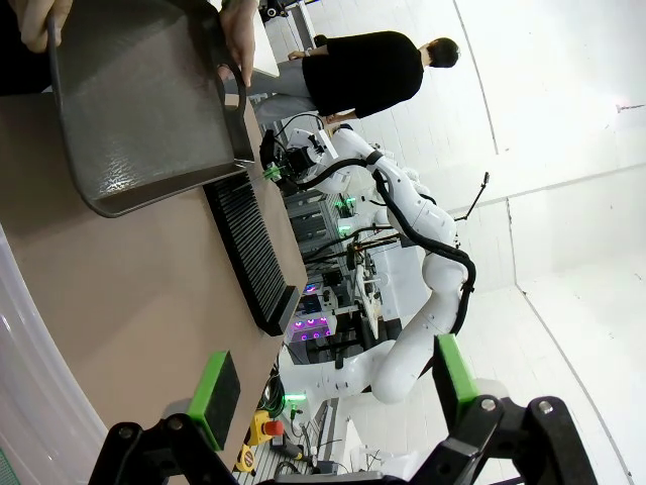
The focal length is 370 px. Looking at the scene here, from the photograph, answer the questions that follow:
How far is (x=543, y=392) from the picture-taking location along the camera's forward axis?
8.670 ft

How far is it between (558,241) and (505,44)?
98.15 inches

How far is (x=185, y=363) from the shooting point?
0.479 meters

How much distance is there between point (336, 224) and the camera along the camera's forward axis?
2.511m

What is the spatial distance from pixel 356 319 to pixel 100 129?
114.67 inches

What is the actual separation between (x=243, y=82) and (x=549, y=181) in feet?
14.193

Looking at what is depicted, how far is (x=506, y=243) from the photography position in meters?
4.111

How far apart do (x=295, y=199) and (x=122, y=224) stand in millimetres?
2379

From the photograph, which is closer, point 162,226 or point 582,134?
point 162,226

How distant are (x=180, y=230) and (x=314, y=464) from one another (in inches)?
37.83

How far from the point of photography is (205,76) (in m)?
0.493

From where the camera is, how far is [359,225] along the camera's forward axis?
2676 mm

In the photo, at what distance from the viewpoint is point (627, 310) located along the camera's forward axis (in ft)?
9.812

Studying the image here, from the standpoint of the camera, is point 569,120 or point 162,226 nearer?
point 162,226

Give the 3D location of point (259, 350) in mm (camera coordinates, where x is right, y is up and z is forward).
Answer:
(-128, -208, 720)

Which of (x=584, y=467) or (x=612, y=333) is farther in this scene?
(x=612, y=333)

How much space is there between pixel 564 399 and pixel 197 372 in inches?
126.38

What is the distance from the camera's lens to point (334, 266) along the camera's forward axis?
2.714 meters

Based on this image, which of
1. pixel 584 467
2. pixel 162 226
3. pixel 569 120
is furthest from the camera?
pixel 569 120

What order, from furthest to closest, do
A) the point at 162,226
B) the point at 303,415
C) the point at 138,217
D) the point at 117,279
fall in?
the point at 303,415, the point at 162,226, the point at 138,217, the point at 117,279

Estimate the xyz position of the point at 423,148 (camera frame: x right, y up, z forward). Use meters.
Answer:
(1.116, 1.105, 3.857)

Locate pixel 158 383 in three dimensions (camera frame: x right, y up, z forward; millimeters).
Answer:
(-208, -172, 413)

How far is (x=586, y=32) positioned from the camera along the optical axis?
116.77 inches
